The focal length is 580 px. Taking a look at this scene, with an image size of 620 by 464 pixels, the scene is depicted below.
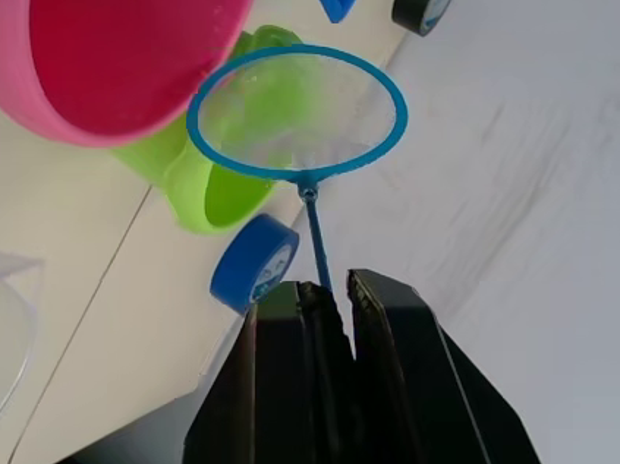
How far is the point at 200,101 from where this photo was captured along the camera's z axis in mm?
198

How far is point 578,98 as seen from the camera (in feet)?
2.285

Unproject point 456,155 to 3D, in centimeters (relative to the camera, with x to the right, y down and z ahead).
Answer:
(18.4, -9.5, 73.4)

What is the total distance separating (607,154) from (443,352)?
2.336 ft

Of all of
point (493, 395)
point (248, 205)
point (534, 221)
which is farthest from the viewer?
point (534, 221)

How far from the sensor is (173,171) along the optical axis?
26.9cm

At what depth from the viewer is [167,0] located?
0.691ft

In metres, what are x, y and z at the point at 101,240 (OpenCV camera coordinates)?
(-0.138, 0.006, 0.378)

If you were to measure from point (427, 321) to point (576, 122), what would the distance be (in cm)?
70.8

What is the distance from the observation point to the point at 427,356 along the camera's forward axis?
6.8 centimetres

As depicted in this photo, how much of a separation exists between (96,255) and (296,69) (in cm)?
23.2

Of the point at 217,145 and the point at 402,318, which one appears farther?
the point at 217,145

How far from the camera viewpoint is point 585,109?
2.278ft

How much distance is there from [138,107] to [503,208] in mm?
607

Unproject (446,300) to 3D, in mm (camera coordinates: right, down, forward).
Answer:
(174, 89, 741)

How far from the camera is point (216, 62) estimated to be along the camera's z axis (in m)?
0.209

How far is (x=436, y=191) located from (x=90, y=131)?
1.992 feet

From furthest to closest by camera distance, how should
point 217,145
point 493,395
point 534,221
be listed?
1. point 534,221
2. point 217,145
3. point 493,395

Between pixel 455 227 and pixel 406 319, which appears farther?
pixel 455 227

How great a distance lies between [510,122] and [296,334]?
2.320 ft

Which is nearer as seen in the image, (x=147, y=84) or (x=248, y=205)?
(x=147, y=84)

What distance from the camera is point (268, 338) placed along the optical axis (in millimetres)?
70

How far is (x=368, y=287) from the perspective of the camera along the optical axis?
82 mm
